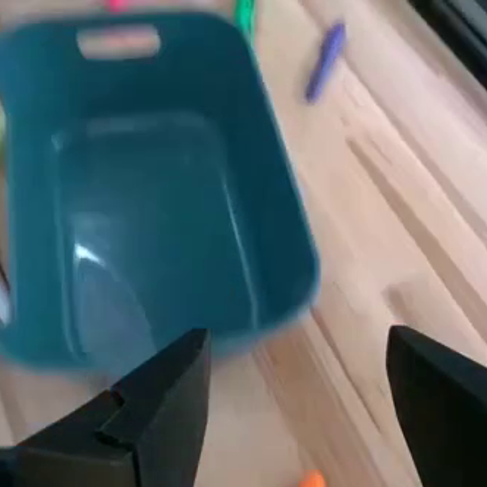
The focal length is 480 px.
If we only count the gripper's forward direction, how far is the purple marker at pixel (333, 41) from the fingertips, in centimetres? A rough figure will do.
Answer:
33 cm
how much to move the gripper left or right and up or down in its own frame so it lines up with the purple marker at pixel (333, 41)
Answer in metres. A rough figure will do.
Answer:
right 0.05 m, up 0.09 m
